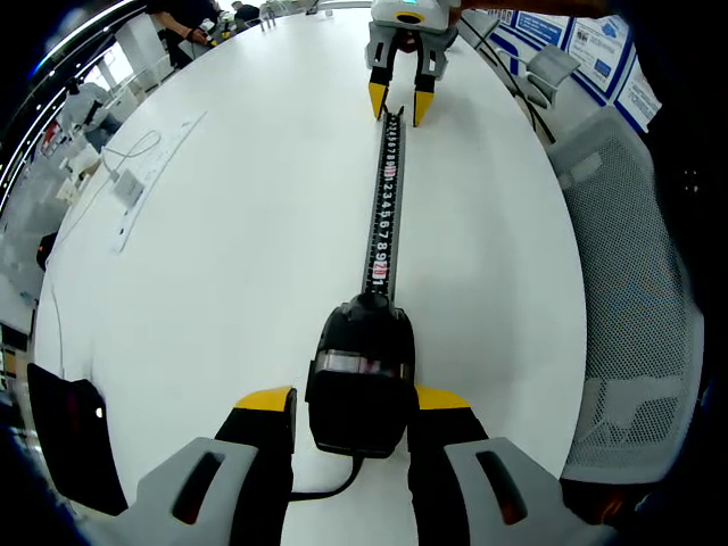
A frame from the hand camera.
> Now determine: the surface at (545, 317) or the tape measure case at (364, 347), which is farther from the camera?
The surface at (545, 317).
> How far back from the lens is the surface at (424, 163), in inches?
9.3 in.
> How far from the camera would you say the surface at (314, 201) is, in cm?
22.2 cm.
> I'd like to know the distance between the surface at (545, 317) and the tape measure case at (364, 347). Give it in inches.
7.8 in.
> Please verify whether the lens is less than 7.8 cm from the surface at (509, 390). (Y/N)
N.
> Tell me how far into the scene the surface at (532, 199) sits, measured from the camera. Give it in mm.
220 mm.
